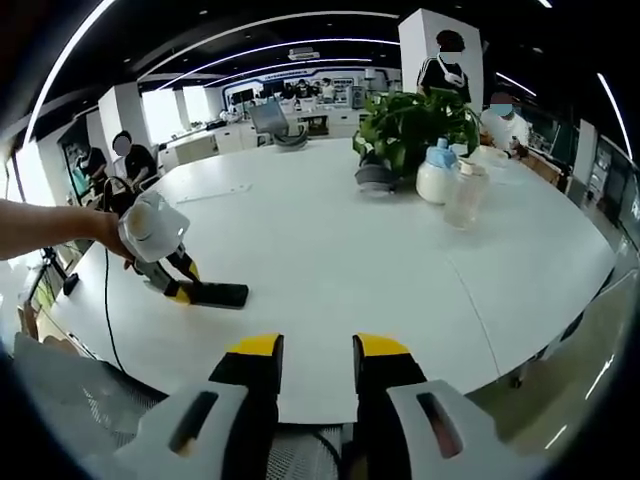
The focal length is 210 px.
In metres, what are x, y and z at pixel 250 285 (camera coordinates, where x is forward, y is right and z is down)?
(0.326, -0.110, 0.074)

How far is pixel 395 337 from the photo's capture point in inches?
9.29

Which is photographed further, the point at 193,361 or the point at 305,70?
the point at 305,70

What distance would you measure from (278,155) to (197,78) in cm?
614.9

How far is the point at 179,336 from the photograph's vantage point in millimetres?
249

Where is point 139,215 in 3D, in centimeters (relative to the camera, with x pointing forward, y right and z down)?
(15.3, -17.8, -2.4)

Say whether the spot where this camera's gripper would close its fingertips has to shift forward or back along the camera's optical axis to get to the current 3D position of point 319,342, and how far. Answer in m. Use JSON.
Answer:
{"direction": "forward", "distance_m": 0.116}

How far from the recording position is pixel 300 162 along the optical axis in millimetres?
781

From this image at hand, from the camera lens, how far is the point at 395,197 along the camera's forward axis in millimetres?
508

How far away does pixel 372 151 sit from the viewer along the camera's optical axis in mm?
558

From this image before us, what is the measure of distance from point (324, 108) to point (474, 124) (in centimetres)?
266.1

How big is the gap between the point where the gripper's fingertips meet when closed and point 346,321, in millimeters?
148

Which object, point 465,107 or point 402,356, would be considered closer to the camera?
point 402,356

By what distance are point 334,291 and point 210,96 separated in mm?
7008

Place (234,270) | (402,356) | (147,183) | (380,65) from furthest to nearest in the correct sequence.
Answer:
(380,65)
(147,183)
(234,270)
(402,356)

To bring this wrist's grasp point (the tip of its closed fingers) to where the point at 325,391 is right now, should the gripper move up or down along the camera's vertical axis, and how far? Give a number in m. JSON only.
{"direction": "down", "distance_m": 0.114}

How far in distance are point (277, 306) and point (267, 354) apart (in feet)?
0.692

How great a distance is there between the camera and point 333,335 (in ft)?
0.819

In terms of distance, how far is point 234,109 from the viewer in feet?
14.499

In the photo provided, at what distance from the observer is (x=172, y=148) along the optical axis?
8.340ft

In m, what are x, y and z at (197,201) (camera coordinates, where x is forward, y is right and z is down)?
(0.619, -0.405, -0.130)

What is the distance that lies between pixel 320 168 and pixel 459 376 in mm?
694

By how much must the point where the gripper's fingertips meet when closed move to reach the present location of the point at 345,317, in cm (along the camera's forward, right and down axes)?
(14.2, 2.5, 4.9)

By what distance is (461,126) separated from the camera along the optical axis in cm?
40.5

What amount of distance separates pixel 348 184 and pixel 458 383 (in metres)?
0.538

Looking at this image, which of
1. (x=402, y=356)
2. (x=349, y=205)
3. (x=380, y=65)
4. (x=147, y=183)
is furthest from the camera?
(x=380, y=65)
